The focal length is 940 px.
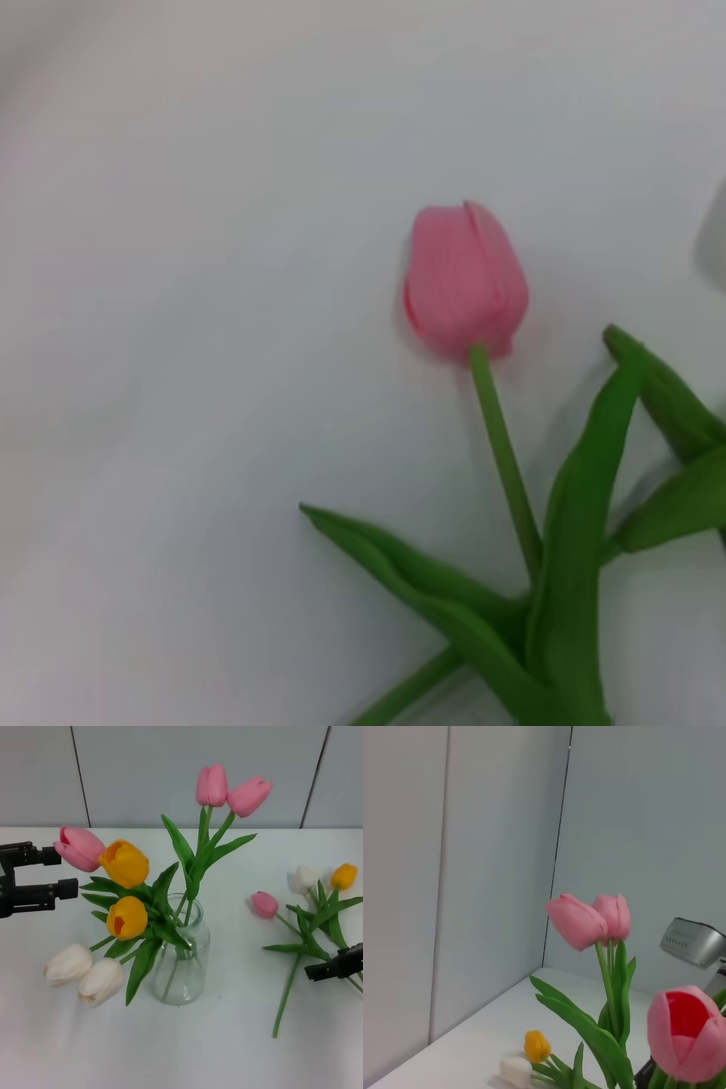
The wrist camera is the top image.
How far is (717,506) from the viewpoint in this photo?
326 millimetres

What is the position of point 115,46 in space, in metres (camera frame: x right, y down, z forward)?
(-0.123, -0.158, 0.463)

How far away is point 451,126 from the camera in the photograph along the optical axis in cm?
43.4

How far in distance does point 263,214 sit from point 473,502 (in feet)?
0.522

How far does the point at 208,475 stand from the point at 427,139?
18.2 centimetres

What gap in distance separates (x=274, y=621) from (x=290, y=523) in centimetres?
3.7

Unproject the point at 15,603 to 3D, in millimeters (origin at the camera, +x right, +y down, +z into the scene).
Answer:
(-137, 96, 366)

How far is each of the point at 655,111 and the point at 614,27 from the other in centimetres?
4.9

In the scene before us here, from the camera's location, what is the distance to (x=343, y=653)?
0.354 m

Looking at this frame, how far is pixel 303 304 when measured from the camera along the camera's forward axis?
1.333ft

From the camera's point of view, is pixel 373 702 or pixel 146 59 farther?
pixel 146 59

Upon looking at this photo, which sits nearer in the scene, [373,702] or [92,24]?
[373,702]

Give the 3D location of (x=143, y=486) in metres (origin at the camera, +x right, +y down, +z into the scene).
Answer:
(-0.090, 0.051, 0.381)

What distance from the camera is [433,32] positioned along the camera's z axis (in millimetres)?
455

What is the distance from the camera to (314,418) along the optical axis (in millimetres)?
387

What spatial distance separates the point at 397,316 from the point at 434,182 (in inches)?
2.66

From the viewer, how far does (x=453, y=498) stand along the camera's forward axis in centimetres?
37.3

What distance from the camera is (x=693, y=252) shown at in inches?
15.88

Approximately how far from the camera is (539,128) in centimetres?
43.0

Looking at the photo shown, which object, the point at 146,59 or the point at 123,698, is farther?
the point at 146,59

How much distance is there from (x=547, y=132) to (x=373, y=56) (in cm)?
9.2
